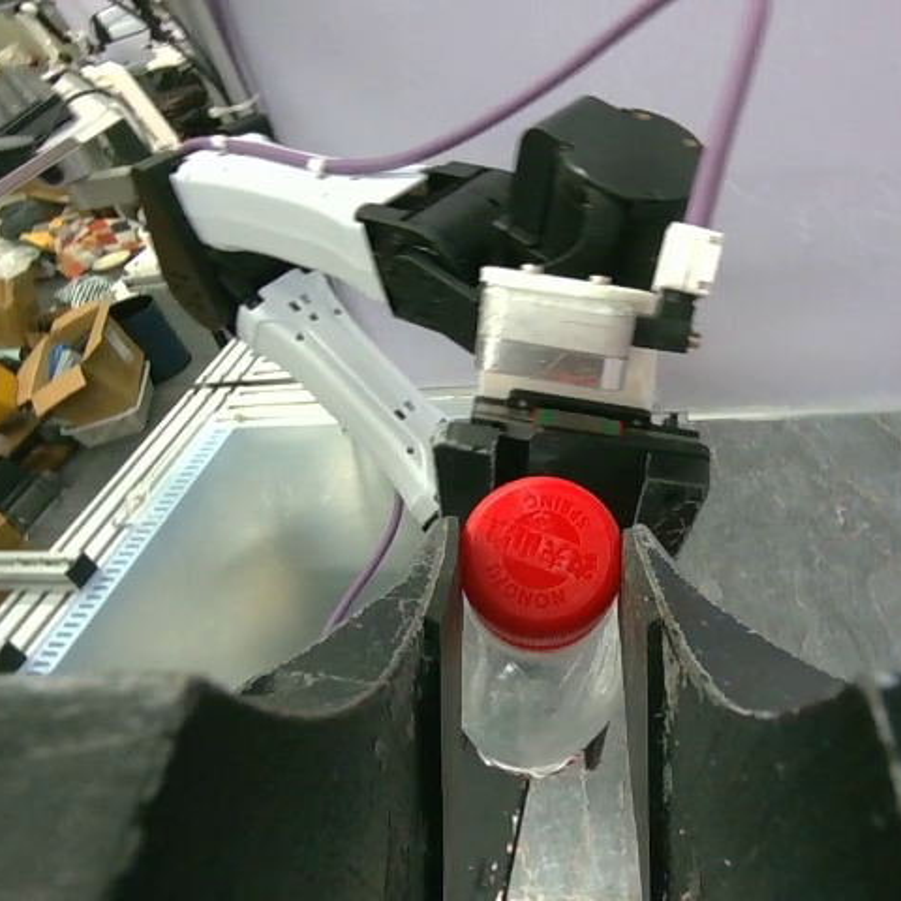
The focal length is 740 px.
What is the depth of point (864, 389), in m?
0.78
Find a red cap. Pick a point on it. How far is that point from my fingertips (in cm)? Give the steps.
Where the fingertips would meet: at (545, 539), depth ≈ 14.9 cm
Red cap: at (541, 554), depth ≈ 13.4 cm
Forward = object depth - fingertip depth = 13.4 - 14.9 = -1.5 cm
Right of the fingertips ≈ -0.1 cm
Down from the fingertips ≈ 0.1 cm
Total distance = √(forward² + right² + down²) = √((-1.5)² + (-0.1)² + 0.1²) = 1.5 cm
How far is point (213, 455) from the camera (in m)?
0.88
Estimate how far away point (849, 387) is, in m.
0.78
